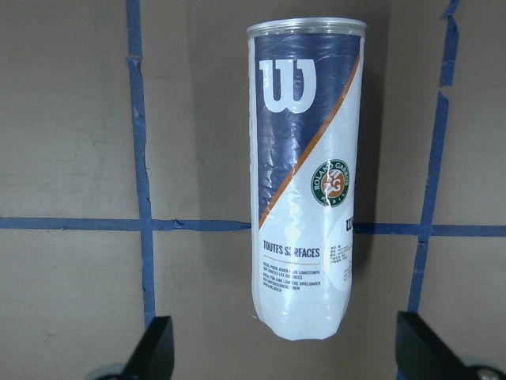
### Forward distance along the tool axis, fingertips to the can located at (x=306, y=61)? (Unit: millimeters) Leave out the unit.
63

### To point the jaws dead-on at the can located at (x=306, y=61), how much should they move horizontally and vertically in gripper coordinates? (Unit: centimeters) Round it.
right by 2; up by 13

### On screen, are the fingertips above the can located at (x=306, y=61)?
no

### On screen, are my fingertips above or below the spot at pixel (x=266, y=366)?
above

